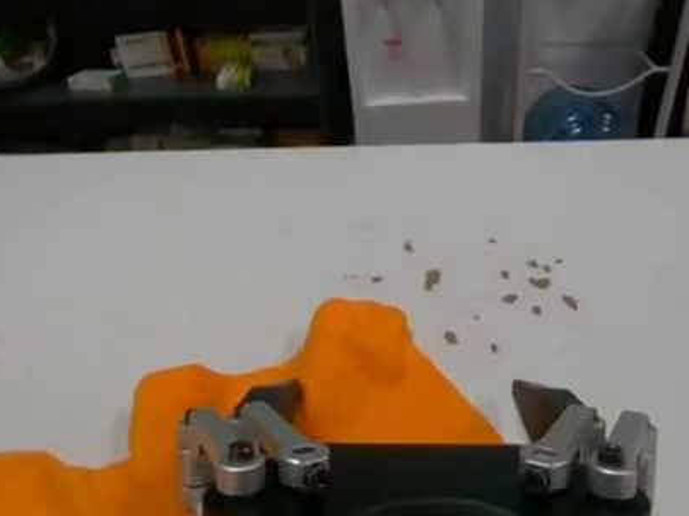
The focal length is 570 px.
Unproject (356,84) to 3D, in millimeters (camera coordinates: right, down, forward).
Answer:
(29, -393, 1288)

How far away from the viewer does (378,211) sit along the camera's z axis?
0.36 metres

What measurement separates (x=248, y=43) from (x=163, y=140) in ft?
1.17

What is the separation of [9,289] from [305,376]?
19.5 cm

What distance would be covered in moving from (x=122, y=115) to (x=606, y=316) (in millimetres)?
1545

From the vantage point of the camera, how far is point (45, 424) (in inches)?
10.11

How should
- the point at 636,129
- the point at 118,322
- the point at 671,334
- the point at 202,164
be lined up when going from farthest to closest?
the point at 636,129 → the point at 202,164 → the point at 118,322 → the point at 671,334

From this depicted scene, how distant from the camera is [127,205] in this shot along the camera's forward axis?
0.40 m

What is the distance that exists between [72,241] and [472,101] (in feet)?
3.55

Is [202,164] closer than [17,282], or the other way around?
[17,282]

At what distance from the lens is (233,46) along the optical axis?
1.53 meters

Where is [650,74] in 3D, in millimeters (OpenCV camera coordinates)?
(737, -442, 1314)

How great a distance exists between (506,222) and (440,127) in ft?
3.42

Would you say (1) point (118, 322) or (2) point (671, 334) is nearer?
(2) point (671, 334)

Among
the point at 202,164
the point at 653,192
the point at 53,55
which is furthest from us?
the point at 53,55

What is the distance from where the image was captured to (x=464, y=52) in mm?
1219

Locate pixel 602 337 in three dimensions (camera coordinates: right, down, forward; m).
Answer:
(0.120, 0.037, 0.255)

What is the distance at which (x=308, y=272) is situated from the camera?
0.32 meters

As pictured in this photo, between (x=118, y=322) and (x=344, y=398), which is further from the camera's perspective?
(x=118, y=322)

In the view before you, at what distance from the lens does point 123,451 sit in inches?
9.47

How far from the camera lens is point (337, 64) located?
4.962 ft

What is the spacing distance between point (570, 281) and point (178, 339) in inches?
7.95

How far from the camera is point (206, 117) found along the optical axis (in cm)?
153.4
